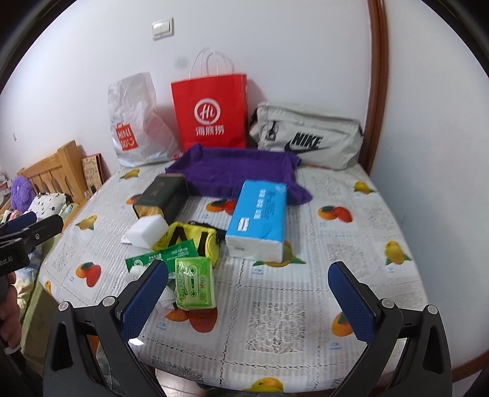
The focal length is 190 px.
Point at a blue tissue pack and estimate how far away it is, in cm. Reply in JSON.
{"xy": [255, 233], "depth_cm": 27.7}
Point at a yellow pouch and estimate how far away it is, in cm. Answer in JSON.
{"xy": [204, 237], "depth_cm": 31.0}
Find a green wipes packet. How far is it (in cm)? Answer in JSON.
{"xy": [194, 276], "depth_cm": 23.7}
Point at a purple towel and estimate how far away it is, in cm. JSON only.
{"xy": [213, 171], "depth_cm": 52.8}
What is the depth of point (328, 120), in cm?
49.5
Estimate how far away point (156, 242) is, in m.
0.263
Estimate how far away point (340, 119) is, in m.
0.488
